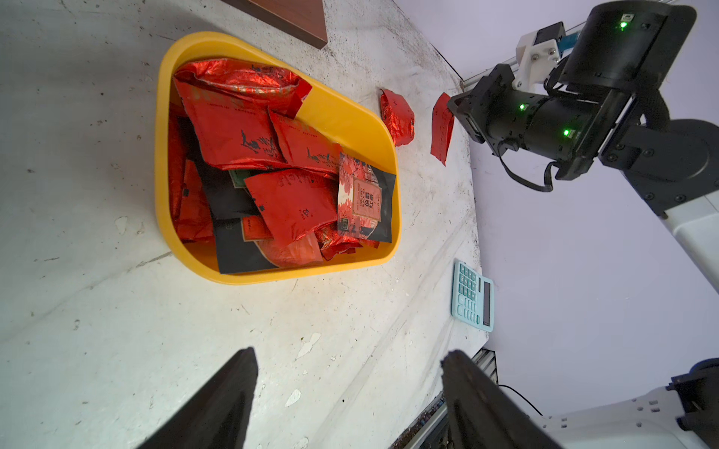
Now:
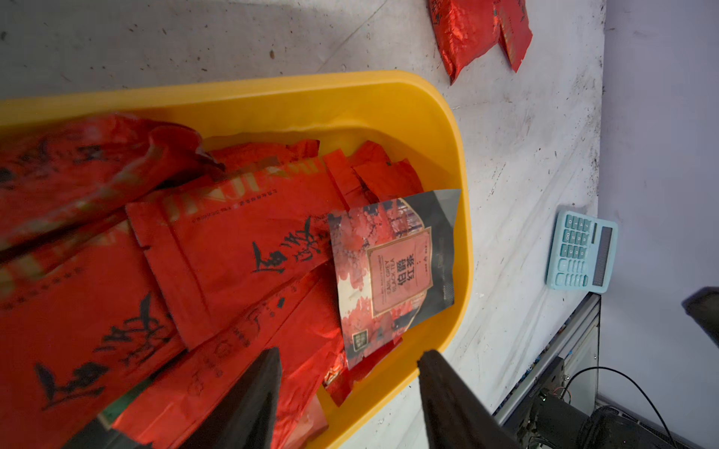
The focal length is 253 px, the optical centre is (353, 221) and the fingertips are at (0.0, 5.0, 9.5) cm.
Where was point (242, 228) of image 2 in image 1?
[303, 140]
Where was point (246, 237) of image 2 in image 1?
[305, 143]
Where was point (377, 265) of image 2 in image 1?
[357, 187]
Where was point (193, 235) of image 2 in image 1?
[287, 130]
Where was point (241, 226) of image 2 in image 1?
[303, 139]
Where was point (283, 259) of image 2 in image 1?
[318, 160]
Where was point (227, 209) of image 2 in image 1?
[298, 130]
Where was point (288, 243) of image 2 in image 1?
[320, 156]
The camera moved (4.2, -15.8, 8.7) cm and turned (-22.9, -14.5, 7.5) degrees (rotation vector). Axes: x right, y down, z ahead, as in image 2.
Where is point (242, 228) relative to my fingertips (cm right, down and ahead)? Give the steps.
Match in image 1: (303, 140)
Lens distortion: small
With the camera's turn undone = (303, 140) rotated by (22.9, 14.5, -7.5) degrees = (344, 13)
Parallax in y = 13 - 228 = -215 px
Pixels from centre = 13 - 221 = -208 px
Depth = (focal length * move down - pixels from centre * move ahead) / parallax = (253 * (-15.8) - (-208) * 8.7) / (-215) = (-3997.4 - (-1809.6)) / (-215) = -2187.8 / (-215) = 10.2 cm
Right of the camera = (x - centre x) * depth / focal length = (242 - 353) * 10.2 / 253 = -4.5 cm
Down from the camera = (y - centre y) * depth / focal length = (228 - 221) * 10.2 / 253 = 0.3 cm
From the fingertips = (right, down, depth) - fingertips = (-4.5, 0.3, 10.2) - (0.0, 5.0, 9.5) = (-4.5, -4.7, 0.7) cm
Between the fingers? no
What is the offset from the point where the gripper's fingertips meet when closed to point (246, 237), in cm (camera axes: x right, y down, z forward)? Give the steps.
Match in image 1: (305, 143)
Lens distortion: small
With the camera's turn undone = (305, 143) rotated by (22.9, 14.5, -7.5) degrees = (347, 17)
Parallax in y = 17 - 237 = -220 px
Pixels from centre = 17 - 221 = -204 px
Depth = (focal length * move down - pixels from centre * move ahead) / parallax = (253 * (-15.8) - (-204) * 8.7) / (-220) = (-3997.4 - (-1774.8)) / (-220) = -2222.6 / (-220) = 10.1 cm
Right of the camera = (x - centre x) * depth / focal length = (246 - 353) * 10.1 / 253 = -4.3 cm
Down from the camera = (y - centre y) * depth / focal length = (237 - 221) * 10.1 / 253 = 0.6 cm
From the fingertips = (right, down, depth) - fingertips = (-4.3, 0.6, 10.1) - (0.0, 5.0, 9.5) = (-4.3, -4.4, 0.6) cm
Between the fingers? no
